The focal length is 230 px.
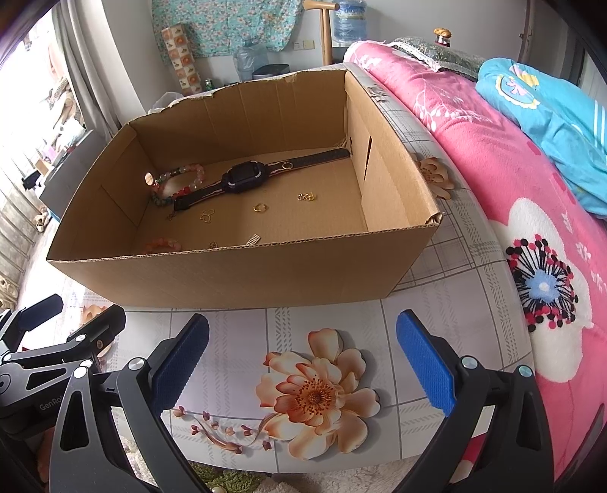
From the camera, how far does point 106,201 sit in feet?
0.658

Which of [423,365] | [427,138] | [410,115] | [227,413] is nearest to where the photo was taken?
[423,365]

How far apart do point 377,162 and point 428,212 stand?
0.270 feet

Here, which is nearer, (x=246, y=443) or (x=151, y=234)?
(x=246, y=443)

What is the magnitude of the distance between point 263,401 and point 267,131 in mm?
299

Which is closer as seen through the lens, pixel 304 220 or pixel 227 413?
pixel 227 413

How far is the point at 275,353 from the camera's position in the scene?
178 millimetres

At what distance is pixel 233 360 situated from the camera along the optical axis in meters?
0.177

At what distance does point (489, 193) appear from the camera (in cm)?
21.3

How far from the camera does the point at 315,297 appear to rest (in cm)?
17.0

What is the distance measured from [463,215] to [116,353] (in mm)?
409

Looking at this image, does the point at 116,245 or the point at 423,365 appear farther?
the point at 116,245

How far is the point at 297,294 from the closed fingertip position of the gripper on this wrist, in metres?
0.033

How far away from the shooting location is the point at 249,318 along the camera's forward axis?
194mm

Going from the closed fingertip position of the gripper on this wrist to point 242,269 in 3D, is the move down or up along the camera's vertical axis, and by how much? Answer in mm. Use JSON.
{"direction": "up", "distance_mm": 27}

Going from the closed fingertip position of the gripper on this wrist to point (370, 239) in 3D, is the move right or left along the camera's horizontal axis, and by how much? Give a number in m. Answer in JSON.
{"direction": "right", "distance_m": 0.029}

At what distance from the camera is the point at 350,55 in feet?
1.918

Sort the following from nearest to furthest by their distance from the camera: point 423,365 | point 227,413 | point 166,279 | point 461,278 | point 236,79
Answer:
1. point 423,365
2. point 166,279
3. point 227,413
4. point 461,278
5. point 236,79

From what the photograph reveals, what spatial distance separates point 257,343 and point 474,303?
19.4 centimetres

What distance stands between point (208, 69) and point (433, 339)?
7.513ft

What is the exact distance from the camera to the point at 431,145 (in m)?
0.264

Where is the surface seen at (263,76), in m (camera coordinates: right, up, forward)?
(-0.259, 1.211, 1.274)

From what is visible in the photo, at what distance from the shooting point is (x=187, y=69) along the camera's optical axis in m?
1.280

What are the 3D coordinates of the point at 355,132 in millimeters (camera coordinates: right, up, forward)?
(60, 129, 228)

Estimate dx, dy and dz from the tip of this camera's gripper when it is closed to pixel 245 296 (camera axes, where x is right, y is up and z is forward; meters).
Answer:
(-0.041, 0.003, 0.035)

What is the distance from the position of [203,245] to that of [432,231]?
21.8 centimetres

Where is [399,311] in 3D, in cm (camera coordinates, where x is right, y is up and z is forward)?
(8.5, -5.2, 18.3)
